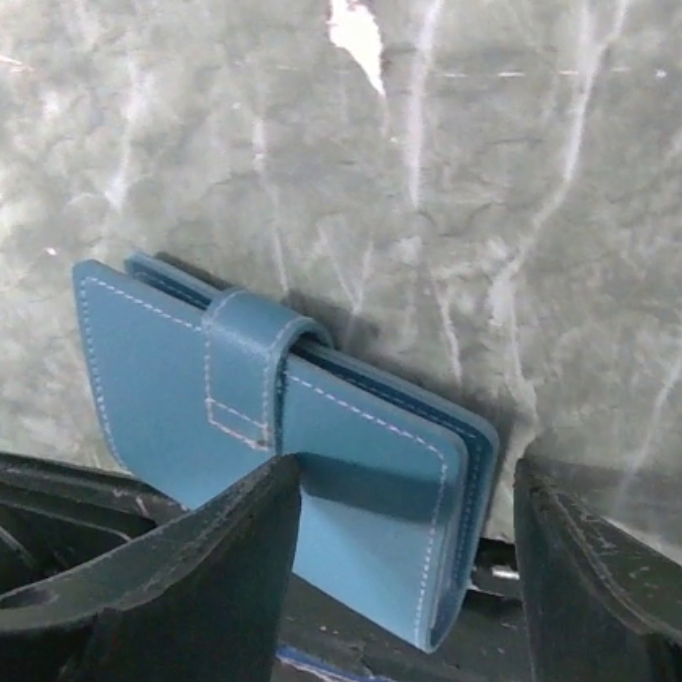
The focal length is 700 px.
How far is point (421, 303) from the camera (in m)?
0.14
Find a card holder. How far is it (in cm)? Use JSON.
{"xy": [227, 389], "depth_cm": 14.9}
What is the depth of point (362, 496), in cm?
14.5
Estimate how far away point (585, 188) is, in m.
0.11
